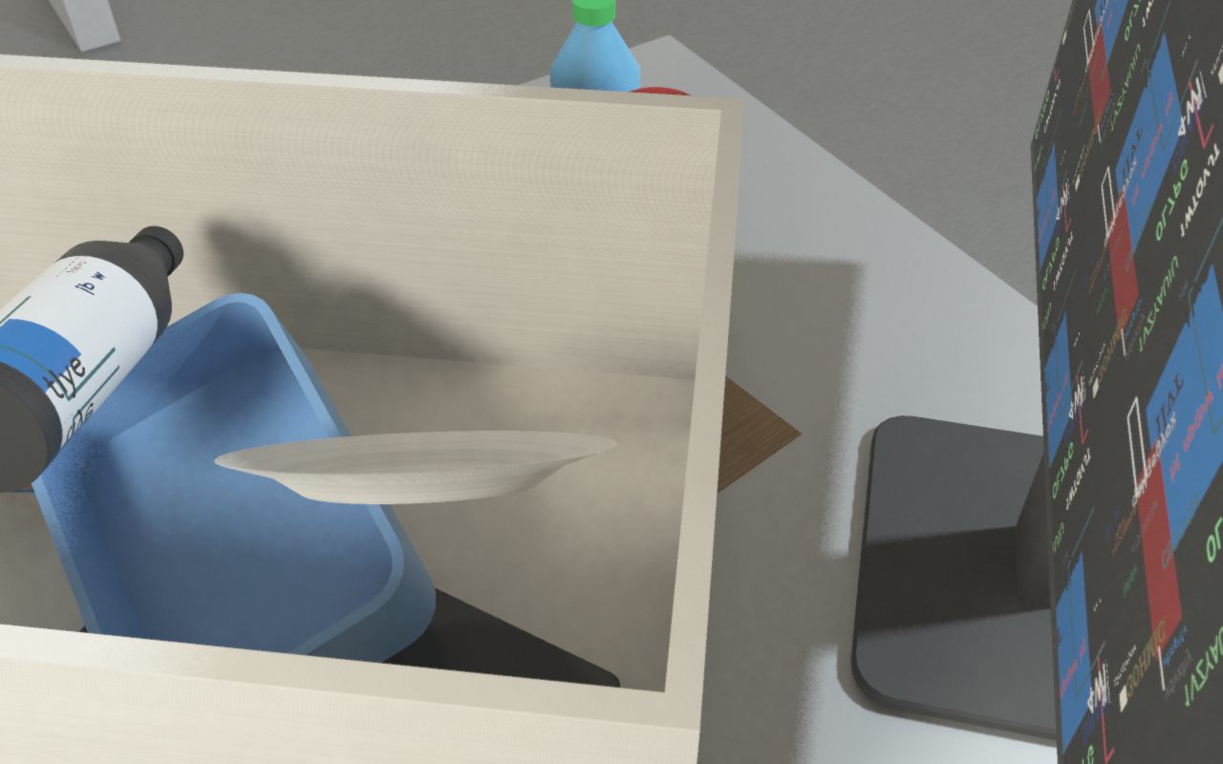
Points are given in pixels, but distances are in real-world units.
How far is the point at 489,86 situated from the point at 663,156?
0.109 m

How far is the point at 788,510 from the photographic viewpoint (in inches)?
29.65

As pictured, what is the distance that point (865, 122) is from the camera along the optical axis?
7.690ft

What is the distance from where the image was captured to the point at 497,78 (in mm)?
2465

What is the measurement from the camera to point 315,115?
2.338 feet

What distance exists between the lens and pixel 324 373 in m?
0.837

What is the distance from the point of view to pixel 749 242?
3.100ft

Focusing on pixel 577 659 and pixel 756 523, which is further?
pixel 756 523

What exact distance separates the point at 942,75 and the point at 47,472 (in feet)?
7.105

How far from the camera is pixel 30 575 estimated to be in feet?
2.350

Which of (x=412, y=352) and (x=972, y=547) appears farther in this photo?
(x=412, y=352)

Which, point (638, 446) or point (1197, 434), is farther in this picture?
point (638, 446)

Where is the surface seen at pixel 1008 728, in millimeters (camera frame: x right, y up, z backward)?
(213, -186, -640)

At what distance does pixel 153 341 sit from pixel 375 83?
0.641 ft

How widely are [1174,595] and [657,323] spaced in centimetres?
44.7

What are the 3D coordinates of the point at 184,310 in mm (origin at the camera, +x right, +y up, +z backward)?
(-301, 50, -843)

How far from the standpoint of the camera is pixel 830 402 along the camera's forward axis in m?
0.820
